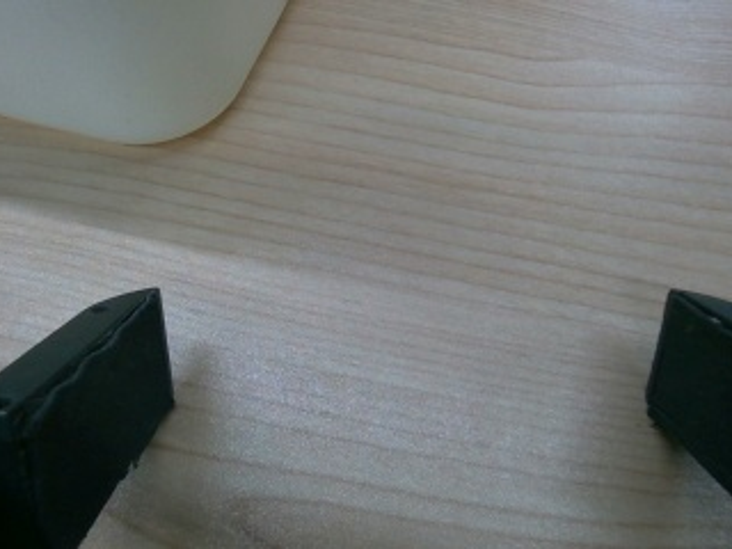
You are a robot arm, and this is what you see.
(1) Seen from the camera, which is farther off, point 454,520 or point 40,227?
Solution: Point 40,227.
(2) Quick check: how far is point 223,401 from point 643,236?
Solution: Roughly 0.097 metres.
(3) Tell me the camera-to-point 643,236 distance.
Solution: Roughly 0.112 metres.
